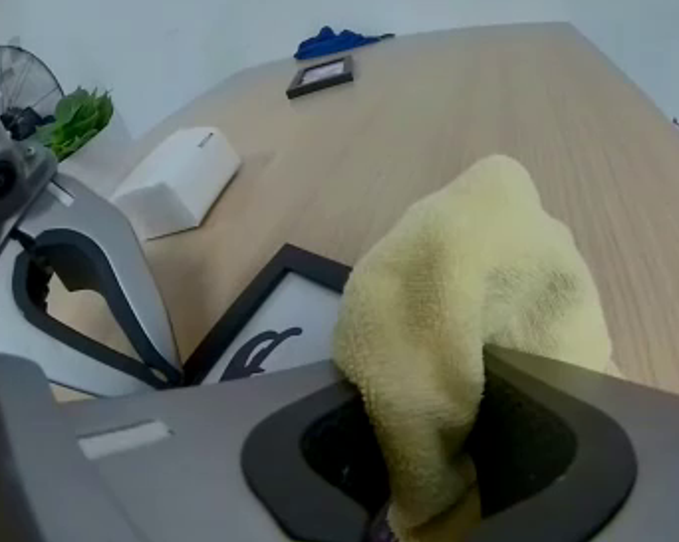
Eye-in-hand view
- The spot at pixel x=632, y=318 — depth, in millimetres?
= 91
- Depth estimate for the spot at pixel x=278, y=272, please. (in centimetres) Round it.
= 19
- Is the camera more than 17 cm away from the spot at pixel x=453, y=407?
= no
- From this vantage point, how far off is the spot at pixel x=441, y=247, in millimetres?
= 78
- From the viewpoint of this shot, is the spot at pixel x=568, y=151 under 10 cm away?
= no
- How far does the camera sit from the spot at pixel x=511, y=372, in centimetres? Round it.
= 7
